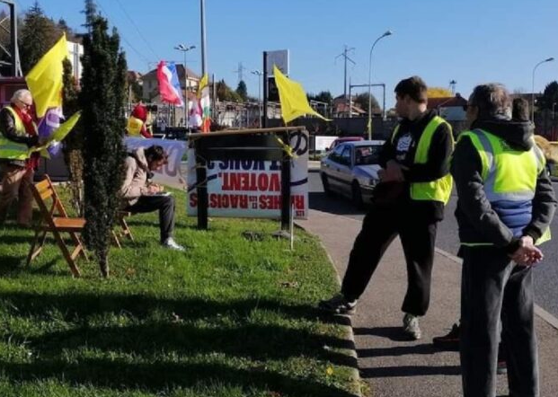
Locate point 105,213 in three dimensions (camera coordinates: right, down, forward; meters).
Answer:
(-1.63, 0.14, 6.05)

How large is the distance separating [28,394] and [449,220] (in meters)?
10.6

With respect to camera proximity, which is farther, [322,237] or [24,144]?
[322,237]

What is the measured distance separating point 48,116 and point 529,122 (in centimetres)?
816

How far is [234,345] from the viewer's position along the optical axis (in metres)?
4.59

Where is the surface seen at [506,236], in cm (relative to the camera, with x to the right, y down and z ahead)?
(121, 20, 343)

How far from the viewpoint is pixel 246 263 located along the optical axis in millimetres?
7145

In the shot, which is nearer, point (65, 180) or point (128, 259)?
point (128, 259)

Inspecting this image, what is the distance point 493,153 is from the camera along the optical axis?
138 inches

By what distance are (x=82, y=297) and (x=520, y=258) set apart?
3542 mm

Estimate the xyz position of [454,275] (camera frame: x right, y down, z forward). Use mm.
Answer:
(2091, 917, 7710)

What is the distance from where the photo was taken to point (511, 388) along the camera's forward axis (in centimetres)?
387

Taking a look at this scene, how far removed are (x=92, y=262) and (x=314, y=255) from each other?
109 inches

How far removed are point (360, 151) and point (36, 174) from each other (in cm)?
737

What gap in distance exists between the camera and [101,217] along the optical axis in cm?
600

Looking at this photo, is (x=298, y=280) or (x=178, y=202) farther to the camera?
(x=178, y=202)

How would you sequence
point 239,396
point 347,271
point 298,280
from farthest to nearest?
point 298,280
point 347,271
point 239,396

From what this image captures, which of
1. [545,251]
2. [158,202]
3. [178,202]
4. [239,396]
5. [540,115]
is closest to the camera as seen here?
[239,396]

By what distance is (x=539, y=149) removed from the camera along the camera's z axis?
3.88 m

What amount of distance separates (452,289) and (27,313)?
4.30 m

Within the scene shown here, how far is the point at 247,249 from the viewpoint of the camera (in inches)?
313

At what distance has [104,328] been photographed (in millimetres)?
4766

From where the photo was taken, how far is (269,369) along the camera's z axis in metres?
4.16
